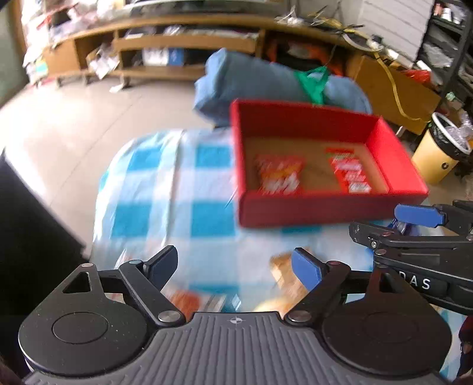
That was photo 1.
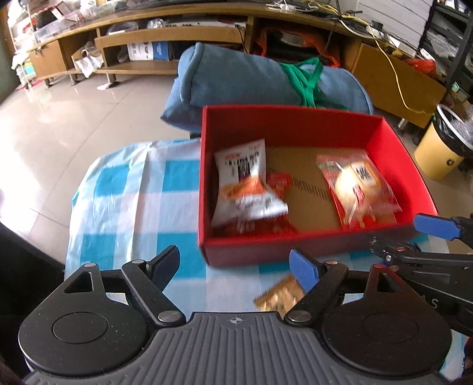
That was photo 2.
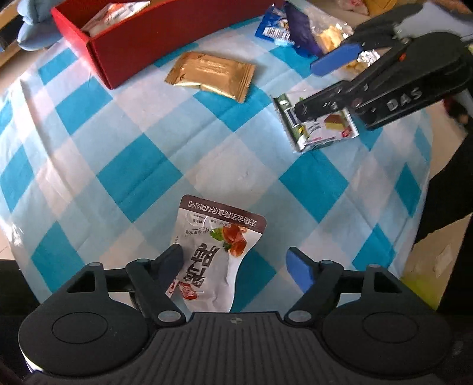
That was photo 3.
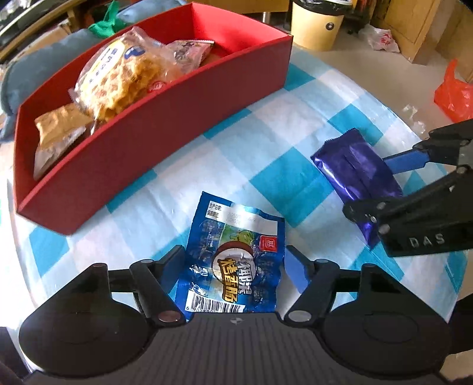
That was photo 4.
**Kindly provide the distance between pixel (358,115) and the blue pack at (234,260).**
21.3 cm

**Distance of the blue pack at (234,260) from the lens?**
13.7 cm

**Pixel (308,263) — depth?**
10.5 cm

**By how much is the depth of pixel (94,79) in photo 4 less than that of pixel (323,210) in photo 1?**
9.2 cm

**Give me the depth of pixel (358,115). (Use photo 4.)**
21.6 cm

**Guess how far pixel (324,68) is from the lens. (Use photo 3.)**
17.1 cm

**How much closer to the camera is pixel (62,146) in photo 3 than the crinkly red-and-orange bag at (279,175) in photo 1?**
13.4 cm

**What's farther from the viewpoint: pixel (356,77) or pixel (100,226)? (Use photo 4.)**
pixel (356,77)

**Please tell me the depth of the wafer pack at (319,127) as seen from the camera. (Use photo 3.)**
18.2 cm

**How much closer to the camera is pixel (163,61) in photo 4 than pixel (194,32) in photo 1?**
52.6 cm

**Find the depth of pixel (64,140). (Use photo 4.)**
14.2 cm

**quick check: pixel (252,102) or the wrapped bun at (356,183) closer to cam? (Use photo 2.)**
the wrapped bun at (356,183)

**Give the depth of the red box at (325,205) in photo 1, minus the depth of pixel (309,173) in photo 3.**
3.9 cm

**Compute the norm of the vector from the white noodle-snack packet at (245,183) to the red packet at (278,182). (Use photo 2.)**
5.7 cm

